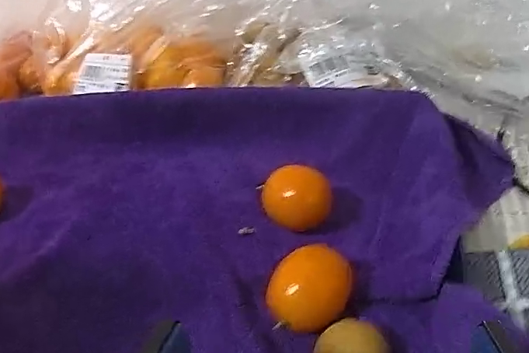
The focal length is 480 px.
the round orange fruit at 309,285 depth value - 18 cm
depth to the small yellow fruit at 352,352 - 16 cm
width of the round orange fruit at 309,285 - 3 cm
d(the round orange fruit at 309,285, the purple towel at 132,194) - 13 cm
